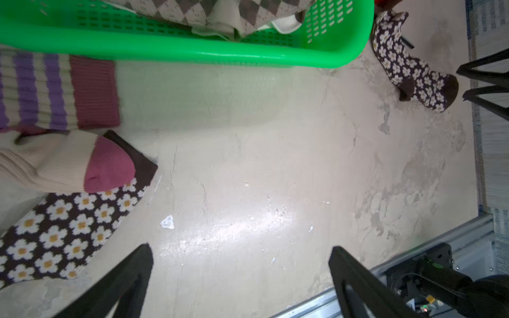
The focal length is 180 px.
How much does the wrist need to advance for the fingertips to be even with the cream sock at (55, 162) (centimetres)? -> 8.9
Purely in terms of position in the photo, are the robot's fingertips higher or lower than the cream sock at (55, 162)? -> lower
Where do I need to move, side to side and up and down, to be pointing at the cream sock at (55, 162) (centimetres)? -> 18.6 left, 0.3 up
